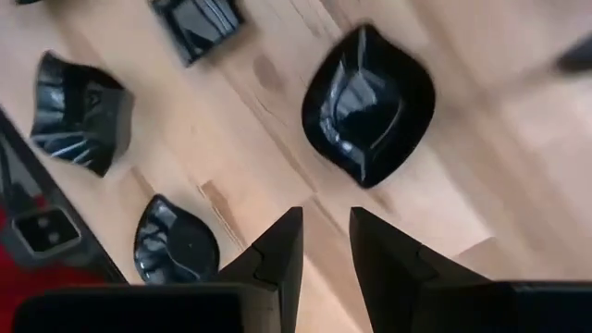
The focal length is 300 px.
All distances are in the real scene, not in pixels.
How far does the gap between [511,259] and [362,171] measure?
131 millimetres

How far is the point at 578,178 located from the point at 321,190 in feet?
0.586

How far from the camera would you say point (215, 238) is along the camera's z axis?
0.277 m

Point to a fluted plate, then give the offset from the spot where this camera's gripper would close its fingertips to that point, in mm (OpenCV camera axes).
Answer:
(80, 110), offset (-202, -67, 147)

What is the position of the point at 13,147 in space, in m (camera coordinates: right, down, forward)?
(-0.305, -0.021, 0.313)

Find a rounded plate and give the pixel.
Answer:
[176,242]

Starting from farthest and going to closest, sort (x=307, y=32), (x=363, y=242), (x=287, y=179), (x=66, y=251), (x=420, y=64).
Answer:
1. (x=66, y=251)
2. (x=287, y=179)
3. (x=307, y=32)
4. (x=420, y=64)
5. (x=363, y=242)

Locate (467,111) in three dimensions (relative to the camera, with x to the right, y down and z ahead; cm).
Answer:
(11.8, -4.0, 21.2)

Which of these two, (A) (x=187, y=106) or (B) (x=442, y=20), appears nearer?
(B) (x=442, y=20)

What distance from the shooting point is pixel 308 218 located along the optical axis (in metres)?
0.253

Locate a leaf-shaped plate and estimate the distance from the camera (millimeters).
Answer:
[371,102], 204 millimeters

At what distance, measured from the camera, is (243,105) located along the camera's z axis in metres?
0.251

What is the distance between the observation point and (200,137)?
0.265m

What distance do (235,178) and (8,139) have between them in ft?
0.857

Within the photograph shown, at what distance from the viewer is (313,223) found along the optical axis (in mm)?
252

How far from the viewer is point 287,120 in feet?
0.801

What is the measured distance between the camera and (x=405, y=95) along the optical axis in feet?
0.665

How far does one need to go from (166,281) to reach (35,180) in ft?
0.605

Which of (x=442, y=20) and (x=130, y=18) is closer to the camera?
(x=442, y=20)

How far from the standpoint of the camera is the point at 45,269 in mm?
272
